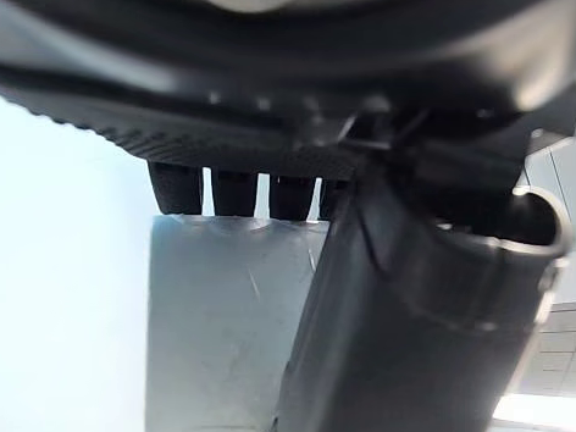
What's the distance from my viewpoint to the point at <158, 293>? about 3.9in
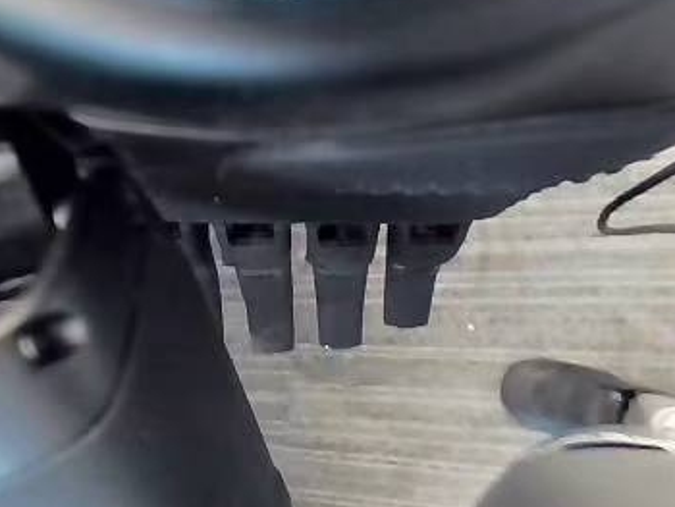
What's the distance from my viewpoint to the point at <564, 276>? about 22.9in
